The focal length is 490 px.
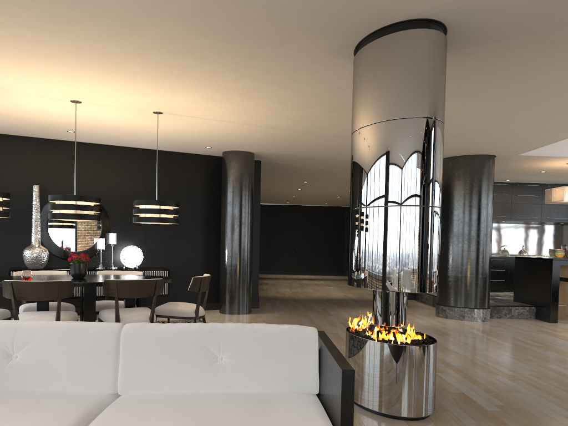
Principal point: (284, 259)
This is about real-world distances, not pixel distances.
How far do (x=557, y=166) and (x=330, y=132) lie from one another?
4949 mm

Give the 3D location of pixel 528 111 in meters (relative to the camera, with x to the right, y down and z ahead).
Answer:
(2.71, -1.65, 5.42)

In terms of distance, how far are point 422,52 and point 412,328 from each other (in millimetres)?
1878

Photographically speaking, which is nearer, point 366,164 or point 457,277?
point 366,164

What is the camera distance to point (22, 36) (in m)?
3.73

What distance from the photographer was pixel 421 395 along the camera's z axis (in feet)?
11.0

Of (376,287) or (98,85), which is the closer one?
(376,287)

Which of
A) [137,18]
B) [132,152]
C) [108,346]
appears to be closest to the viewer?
[108,346]

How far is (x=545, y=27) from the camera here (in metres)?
3.37

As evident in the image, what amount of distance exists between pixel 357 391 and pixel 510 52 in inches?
113

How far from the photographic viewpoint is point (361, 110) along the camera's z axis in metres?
3.62

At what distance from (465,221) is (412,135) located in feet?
17.2

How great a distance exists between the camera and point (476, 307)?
8065 mm

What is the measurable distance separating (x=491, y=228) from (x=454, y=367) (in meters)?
3.90

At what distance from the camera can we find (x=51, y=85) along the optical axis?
4902mm

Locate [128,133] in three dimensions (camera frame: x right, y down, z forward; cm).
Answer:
(-223, -181, 704)

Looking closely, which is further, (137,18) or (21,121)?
(21,121)

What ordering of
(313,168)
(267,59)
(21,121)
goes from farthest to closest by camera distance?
1. (313,168)
2. (21,121)
3. (267,59)

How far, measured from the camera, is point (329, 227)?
19219mm

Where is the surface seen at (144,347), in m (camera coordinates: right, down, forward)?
(-0.67, 0.42, 2.34)

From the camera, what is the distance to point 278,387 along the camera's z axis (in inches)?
93.1

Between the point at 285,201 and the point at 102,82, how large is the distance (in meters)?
13.1

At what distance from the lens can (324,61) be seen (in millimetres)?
4095
